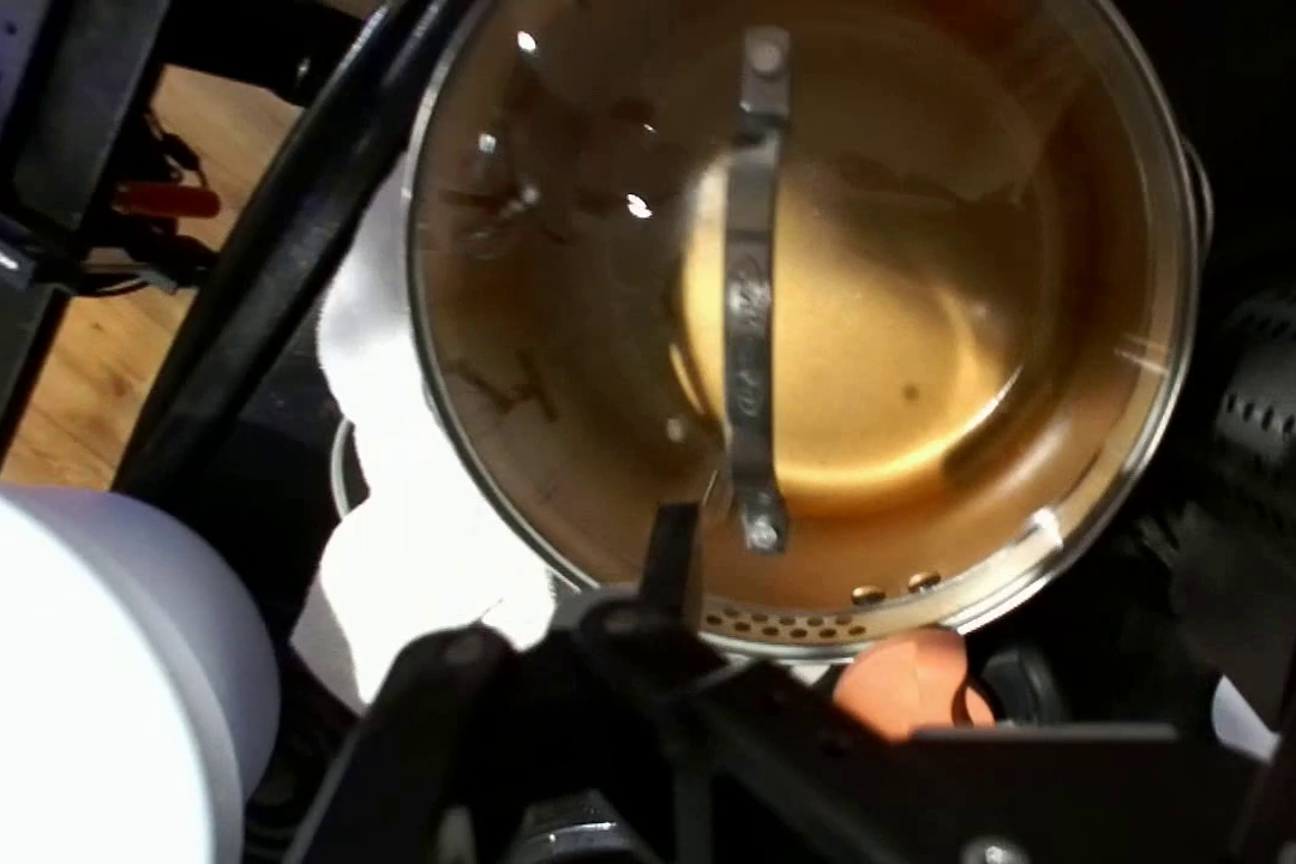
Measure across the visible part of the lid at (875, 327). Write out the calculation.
Physical size ≈ 23.2 cm
Endpoints: (419, 327), (1187, 327)
Size in pixels = 1187 - 419 = 768 px
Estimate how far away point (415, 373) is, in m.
0.357
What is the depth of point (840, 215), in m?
0.366
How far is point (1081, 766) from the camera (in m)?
0.092
